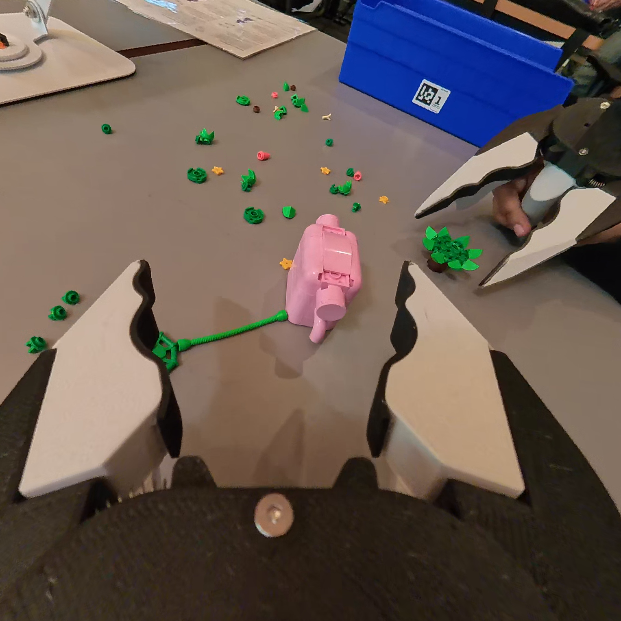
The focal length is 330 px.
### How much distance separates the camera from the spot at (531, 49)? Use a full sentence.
The image puts the spot at (531, 49) at a depth of 525 millimetres.

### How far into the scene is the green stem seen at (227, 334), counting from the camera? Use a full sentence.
From where the picture was taken, the green stem seen at (227, 334) is about 189 millimetres away.

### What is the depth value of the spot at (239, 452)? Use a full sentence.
The spot at (239, 452) lies at roughly 160 millimetres from the camera.

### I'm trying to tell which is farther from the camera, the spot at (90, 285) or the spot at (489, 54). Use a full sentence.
As for the spot at (90, 285) and the spot at (489, 54), the farther away is the spot at (489, 54).

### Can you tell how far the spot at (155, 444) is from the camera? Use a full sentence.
From the lens, the spot at (155, 444) is about 67 millimetres away.

